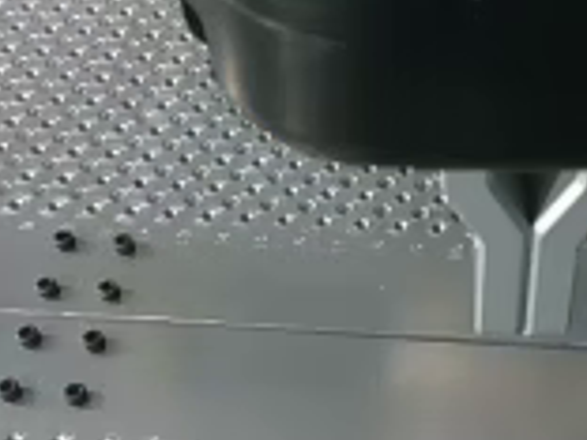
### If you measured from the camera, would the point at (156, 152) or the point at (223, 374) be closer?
point at (223, 374)

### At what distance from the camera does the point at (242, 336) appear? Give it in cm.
54.8

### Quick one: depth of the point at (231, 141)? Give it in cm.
64.0

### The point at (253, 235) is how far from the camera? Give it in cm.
59.1

